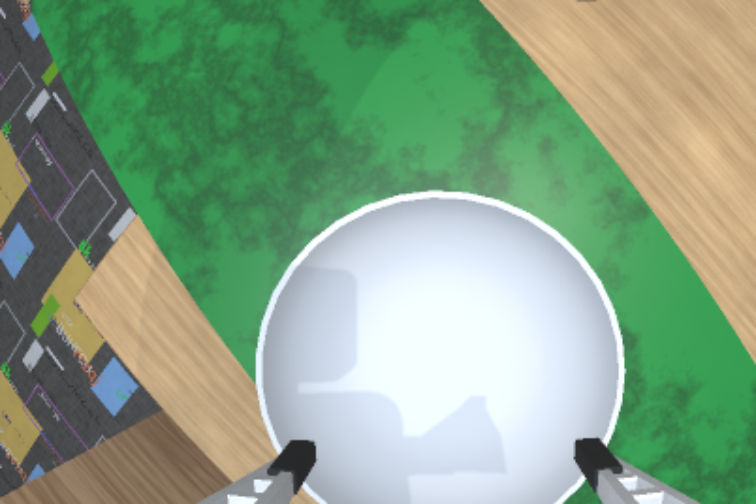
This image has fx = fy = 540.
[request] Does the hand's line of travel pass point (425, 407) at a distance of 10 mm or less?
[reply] No
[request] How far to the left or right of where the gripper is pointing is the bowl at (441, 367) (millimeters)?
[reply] Left: 2 mm
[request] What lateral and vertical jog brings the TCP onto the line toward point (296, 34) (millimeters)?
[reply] Left: 88 mm, up: 185 mm
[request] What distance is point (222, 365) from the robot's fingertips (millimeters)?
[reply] Approximately 195 mm
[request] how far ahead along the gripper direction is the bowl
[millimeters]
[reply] Approximately 139 mm
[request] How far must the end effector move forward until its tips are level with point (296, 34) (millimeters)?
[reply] Approximately 145 mm
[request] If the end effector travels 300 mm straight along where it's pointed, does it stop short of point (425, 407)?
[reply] No
